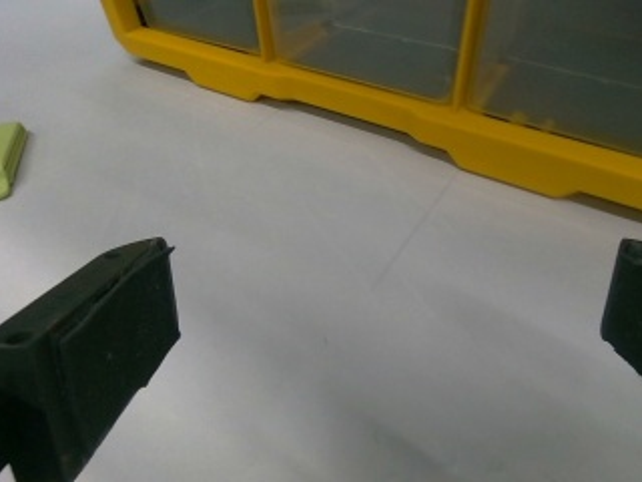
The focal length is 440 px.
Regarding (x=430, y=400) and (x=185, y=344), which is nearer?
(x=430, y=400)

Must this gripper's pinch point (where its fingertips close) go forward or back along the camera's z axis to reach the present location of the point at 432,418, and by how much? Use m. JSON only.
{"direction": "forward", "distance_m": 0.025}

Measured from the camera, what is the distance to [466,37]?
0.185 metres

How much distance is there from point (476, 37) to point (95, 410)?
193 mm

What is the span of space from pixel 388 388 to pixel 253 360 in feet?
0.157

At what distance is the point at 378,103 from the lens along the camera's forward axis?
0.229 meters

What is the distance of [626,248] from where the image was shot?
0.266 ft

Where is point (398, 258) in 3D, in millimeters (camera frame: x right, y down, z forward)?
(33, 7, 183)

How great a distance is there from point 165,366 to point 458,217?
136 mm

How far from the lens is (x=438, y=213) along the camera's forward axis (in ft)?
0.655

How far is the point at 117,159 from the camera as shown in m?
0.248

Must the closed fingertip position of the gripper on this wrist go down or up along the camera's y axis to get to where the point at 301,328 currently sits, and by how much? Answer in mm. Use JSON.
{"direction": "down", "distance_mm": 26}

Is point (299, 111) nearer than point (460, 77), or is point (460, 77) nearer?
point (460, 77)

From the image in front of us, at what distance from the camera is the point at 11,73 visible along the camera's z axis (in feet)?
1.094

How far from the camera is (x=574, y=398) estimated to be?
135mm

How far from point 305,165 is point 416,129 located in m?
0.061

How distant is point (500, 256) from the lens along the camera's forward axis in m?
0.179

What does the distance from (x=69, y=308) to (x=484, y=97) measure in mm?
194

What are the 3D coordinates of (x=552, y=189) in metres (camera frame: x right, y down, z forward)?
(0.108, -0.024, 0.196)

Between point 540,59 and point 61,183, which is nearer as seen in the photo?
point 540,59

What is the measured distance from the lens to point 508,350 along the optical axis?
149 mm

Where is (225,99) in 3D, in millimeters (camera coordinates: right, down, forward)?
(-61, -92, 288)

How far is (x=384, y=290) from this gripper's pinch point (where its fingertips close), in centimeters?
6.3

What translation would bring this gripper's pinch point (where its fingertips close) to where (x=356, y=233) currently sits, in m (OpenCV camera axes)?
(-0.001, -0.010, 0.084)

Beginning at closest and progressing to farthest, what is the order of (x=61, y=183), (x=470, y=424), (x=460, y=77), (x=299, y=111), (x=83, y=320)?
(x=83, y=320)
(x=470, y=424)
(x=460, y=77)
(x=61, y=183)
(x=299, y=111)

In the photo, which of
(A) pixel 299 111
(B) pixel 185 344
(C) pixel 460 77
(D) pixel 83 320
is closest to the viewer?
(D) pixel 83 320

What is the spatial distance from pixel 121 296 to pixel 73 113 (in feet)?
0.863
